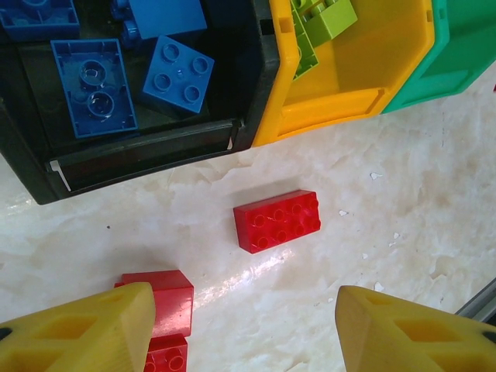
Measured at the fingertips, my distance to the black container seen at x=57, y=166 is one hundred two millimetres.
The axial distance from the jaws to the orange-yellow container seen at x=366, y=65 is one hundred eighty millimetres.
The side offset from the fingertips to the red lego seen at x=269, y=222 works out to seventeen millimetres to the right.
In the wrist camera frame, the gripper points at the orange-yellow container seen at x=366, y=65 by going up.
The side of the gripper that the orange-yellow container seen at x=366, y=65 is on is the right.
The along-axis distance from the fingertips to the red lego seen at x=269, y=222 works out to one hundred eighteen millimetres.
